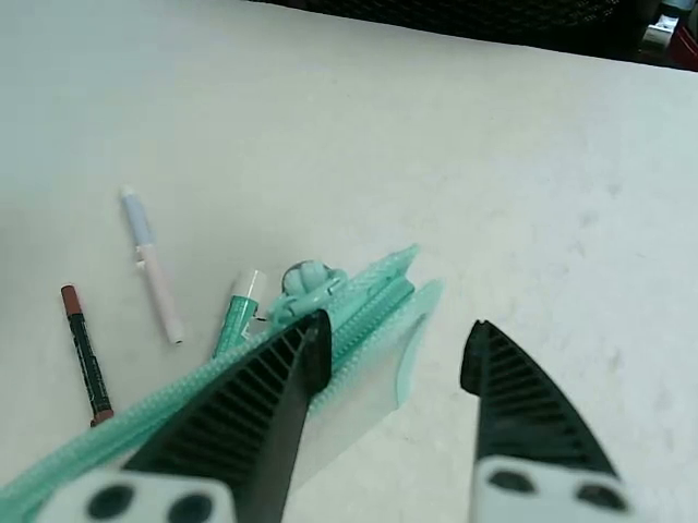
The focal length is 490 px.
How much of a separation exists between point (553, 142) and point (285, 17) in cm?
19.4

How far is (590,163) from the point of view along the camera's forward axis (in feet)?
0.98

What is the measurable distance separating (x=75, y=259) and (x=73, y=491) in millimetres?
268

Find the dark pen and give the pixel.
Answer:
[84, 356]

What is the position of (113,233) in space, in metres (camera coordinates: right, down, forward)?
(-0.153, -0.018, 0.306)

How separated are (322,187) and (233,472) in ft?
0.78

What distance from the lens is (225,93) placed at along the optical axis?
322mm

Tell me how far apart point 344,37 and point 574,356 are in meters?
0.24

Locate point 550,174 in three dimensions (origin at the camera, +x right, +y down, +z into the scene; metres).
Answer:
(0.115, -0.053, 0.298)

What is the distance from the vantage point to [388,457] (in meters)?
0.27

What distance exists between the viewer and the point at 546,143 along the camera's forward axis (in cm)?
30.3

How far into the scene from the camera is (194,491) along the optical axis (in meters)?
0.07

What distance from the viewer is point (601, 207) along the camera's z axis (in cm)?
29.2

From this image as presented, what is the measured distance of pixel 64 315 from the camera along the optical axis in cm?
29.7

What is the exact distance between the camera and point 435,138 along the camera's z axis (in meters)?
0.31
